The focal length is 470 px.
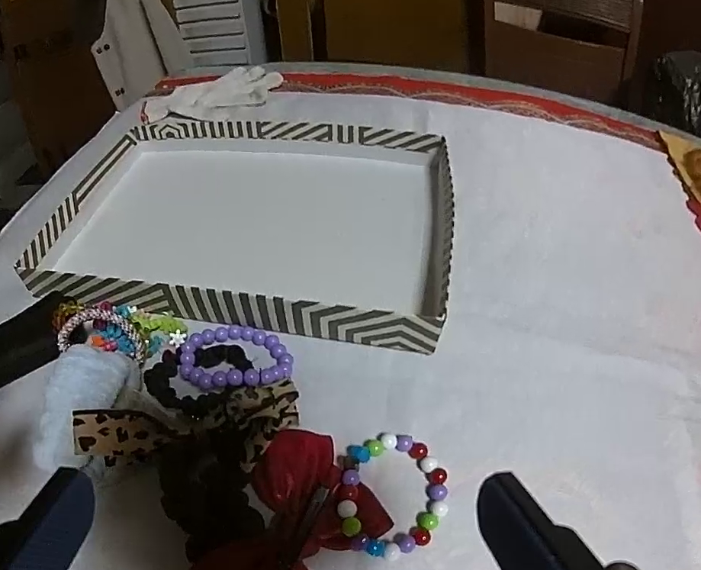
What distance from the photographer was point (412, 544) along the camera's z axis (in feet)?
0.684

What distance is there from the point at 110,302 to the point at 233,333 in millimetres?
101

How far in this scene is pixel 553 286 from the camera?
1.136 feet

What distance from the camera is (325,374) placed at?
0.940 ft

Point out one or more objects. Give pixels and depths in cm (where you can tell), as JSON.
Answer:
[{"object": "purple bead bracelet", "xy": [236, 356]}, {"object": "red bow clip", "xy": [287, 542], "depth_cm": 19.6}, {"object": "leopard bow", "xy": [171, 434], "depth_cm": 23.0}, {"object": "multicolour bead bracelet", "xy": [394, 493]}, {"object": "striped tray", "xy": [294, 315], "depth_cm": 28.8}, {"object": "light blue fuzzy roll", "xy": [81, 397], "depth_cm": 22.6}]

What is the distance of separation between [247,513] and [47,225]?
0.300 m

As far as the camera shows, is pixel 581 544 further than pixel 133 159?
No

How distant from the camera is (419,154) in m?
0.440

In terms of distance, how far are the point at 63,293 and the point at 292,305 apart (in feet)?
0.627

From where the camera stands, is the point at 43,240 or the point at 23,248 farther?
the point at 23,248

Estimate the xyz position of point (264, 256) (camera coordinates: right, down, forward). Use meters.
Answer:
(-0.066, -0.023, 0.358)

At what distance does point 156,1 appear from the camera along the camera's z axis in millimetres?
880

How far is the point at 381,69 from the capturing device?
2.124 ft

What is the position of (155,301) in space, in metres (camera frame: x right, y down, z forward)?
(-0.134, 0.010, 0.302)

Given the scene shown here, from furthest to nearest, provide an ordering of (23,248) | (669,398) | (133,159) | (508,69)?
(508,69) → (133,159) → (23,248) → (669,398)

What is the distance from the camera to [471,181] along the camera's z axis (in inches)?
17.32

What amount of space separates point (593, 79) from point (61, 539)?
1.151 meters

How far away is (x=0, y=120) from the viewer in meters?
1.943
